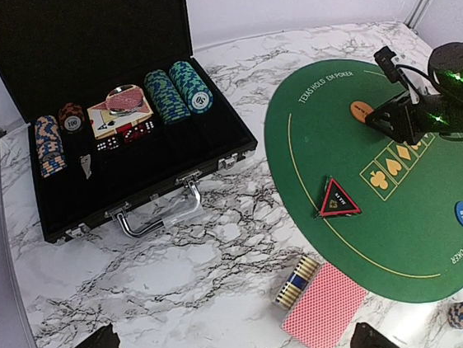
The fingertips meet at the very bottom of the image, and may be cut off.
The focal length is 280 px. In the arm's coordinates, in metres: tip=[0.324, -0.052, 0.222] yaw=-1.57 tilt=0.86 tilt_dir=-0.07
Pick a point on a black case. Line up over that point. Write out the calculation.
Black case: pixel (60, 50)
Spot straight below the gripper: (220, 328)
Gap right in the picture ≈ -0.230 m
Gap up in the picture ≈ 0.324 m
Picture right, in the arm's axes = (cos(yaw), sin(yaw)) = (cos(-1.57), sin(-1.57)) = (0.001, -1.000)
Picture up, in the arm's axes = (-sin(yaw), cos(yaw)) = (1.000, 0.001)
Move = gap right × picture right + gap up × picture up = -0.230 × (0.001, -1.000) + 0.324 × (1.000, 0.001) = (0.324, 0.230) m
New position = tip + move = (0.324, -0.052) + (0.324, 0.230) = (0.648, 0.178) m
Length of the move = √(0.324² + 0.230²) = 0.397 m
Lined up before moving (within 0.02 m)? 0.397 ≥ 0.02, so no
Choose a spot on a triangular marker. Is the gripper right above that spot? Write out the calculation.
Triangular marker: pixel (339, 203)
Spot straight below the gripper: (220, 328)
Gap right in the picture ≈ 0.155 m
Gap up in the picture ≈ 0.150 m
Picture right, in the arm's axes = (cos(yaw), sin(yaw)) = (cos(-1.57), sin(-1.57)) = (0.001, -1.000)
Picture up, in the arm's axes = (-sin(yaw), cos(yaw)) = (1.000, 0.001)
Move = gap right × picture right + gap up × picture up = 0.155 × (0.001, -1.000) + 0.150 × (1.000, 0.001) = (0.150, -0.155) m
New position = tip + move = (0.324, -0.052) + (0.150, -0.155) = (0.474, -0.207) m
Length of the move = √(0.150² + (-0.155)²) = 0.216 m
Lined up (within 0.02 m)? 0.216 ≥ 0.02, so no
